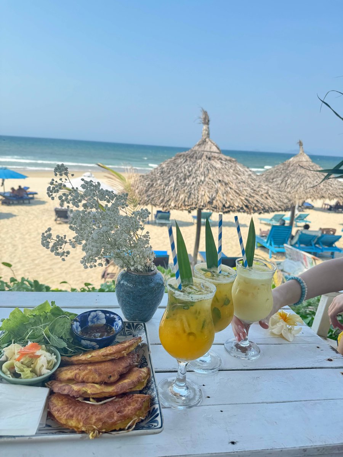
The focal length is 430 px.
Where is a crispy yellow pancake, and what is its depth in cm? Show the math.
Position in the image: (103, 390)
Edges: (47, 386), (148, 377)
Size in the image = √((148 - 47)² + (386 - 377)²) = 101 px
True size ≈ 13.9 cm
Depth = focal length × true size / size in the image = 430 × 13.9 / 101 = 59.2 cm
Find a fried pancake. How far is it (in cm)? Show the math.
Position in the image: (98, 413)
Edges: (48, 413), (148, 411)
Size in the image = √((148 - 48)² + (413 - 411)²) = 100 px
True size ≈ 12.8 cm
Depth = focal length × true size / size in the image = 430 × 12.8 / 100 = 55.0 cm
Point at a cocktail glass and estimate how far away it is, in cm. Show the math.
Position in the image: (185, 338)
Edges: (177, 408), (194, 278)
Size in the image = √((194 - 177)² + (408 - 278)²) = 131 px
True size ≈ 19.2 cm
Depth = focal length × true size / size in the image = 430 × 19.2 / 131 = 63.0 cm
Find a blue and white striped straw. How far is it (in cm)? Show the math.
Position in the image: (174, 257)
Edges: (169, 224), (180, 290)
Size in the image = √((180 - 169)² + (290 - 224)²) = 67 px
True size ≈ 9.7 cm
Depth = focal length × true size / size in the image = 430 × 9.7 / 67 = 62.3 cm
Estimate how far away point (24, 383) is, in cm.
59.0
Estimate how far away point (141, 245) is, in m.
0.747
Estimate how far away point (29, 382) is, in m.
0.590
